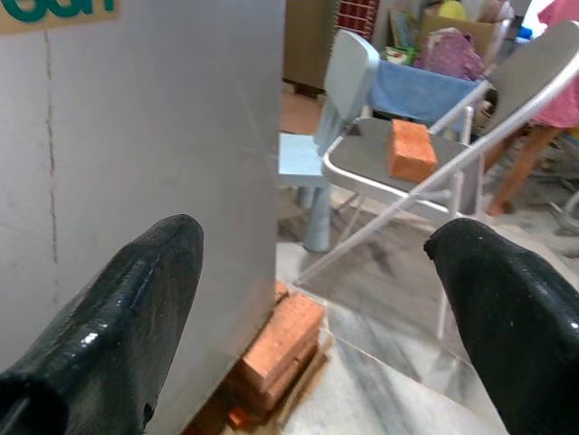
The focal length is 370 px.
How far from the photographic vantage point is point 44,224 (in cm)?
26.9

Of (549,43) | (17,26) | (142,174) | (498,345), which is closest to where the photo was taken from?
(498,345)

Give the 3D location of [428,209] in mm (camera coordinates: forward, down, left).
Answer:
(829, -9, -313)

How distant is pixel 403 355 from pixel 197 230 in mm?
983

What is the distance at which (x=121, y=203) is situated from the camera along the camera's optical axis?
324 millimetres

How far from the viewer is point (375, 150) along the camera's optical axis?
37.66 inches

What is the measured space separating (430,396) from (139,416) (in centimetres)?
97.4

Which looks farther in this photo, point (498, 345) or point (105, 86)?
point (105, 86)

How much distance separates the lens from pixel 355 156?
92.9 cm

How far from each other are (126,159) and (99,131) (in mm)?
36

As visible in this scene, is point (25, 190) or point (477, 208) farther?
point (477, 208)

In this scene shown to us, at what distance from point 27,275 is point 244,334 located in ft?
1.547

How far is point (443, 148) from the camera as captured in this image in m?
1.007

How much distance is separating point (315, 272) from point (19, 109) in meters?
0.881

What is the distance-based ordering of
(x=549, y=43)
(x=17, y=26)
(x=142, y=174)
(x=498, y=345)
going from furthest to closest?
(x=549, y=43), (x=142, y=174), (x=17, y=26), (x=498, y=345)

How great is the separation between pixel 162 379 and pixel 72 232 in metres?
0.259

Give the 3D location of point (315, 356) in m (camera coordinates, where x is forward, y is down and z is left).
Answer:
(0.870, 0.339, -0.060)

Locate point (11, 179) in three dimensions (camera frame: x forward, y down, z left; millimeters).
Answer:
(239, -22, 182)

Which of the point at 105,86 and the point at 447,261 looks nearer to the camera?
the point at 447,261

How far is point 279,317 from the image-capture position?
0.797 meters

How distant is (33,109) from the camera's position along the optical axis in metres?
0.234

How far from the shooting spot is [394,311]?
1061 mm

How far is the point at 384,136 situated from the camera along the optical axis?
1021 mm
